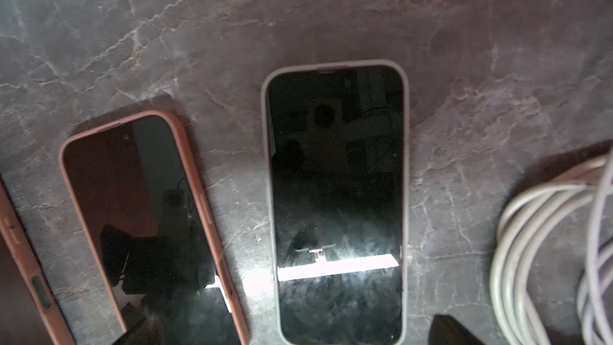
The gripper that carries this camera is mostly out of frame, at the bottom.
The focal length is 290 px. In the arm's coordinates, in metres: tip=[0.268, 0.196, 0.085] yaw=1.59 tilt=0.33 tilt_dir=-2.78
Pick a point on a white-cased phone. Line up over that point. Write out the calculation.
White-cased phone: at (337, 204)
Going straight down, the gripper lands at: (306, 249)
Offset right in the image ≈ 0.016 m
Offset up in the image ≈ 0.025 m
Image right, in the arm's axes = (cos(yaw), sin(yaw)) = (cos(1.59), sin(1.59)) = (-0.019, 1.000)
Image up, in the arm's axes = (-sin(yaw), cos(yaw)) = (-1.000, -0.019)
Move = offset right × image right + offset up × image up = 0.016 × (-0.019, 1.000) + 0.025 × (-1.000, -0.019) = (-0.025, 0.016) m
Goal = tip + move = (0.268, 0.196) + (-0.025, 0.016) = (0.243, 0.212) m
Length of the move = √((-0.025)² + 0.016²) = 0.030 m
Lined up before moving (within 0.02 m)? 0.030 ≥ 0.02, so no
